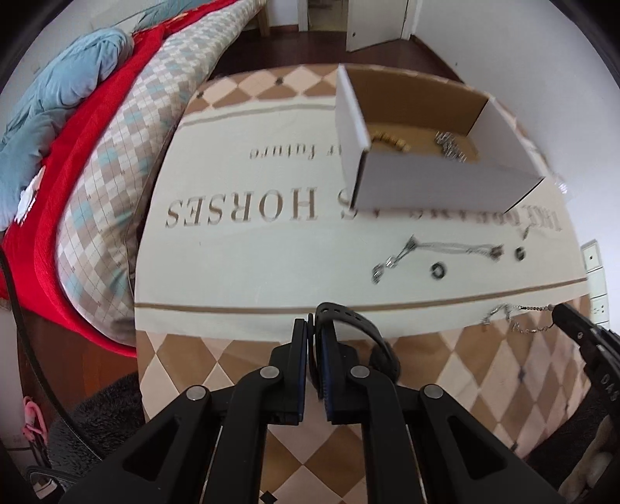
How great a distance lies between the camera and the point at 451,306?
6.56 inches

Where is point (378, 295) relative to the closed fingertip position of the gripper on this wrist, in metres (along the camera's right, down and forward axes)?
(0.050, -0.011, 0.041)

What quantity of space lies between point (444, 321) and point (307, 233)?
0.429ft

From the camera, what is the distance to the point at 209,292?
174mm

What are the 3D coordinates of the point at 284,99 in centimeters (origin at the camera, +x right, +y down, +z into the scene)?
(-3.4, -20.4, 24.5)

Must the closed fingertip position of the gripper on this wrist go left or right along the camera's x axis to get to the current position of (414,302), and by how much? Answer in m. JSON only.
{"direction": "right", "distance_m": 0.079}

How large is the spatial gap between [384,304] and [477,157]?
21.8 centimetres

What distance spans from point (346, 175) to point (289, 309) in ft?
0.403

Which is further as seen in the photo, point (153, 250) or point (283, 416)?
point (153, 250)

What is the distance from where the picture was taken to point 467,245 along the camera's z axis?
0.599 ft

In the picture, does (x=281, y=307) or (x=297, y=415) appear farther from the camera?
(x=281, y=307)

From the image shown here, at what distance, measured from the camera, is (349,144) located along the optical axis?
0.529 ft

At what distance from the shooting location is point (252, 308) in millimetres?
170

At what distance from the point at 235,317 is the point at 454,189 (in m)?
0.199

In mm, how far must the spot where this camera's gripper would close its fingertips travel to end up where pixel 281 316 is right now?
43

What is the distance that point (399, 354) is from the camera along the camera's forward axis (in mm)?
158

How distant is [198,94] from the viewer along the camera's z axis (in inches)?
10.40

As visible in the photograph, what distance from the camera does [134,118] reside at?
0.246 meters

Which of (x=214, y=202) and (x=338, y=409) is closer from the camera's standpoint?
(x=338, y=409)

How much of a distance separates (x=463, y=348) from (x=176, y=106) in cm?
52.3

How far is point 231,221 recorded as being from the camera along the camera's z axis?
192mm

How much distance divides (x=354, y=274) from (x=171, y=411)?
0.490 ft

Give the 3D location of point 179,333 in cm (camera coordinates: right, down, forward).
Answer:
(-10.5, 5.7, 16.4)

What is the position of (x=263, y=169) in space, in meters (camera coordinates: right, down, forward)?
(-0.046, -0.088, 0.209)

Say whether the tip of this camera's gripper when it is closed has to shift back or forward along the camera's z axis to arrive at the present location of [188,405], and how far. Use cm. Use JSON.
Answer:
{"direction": "back", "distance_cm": 7.2}
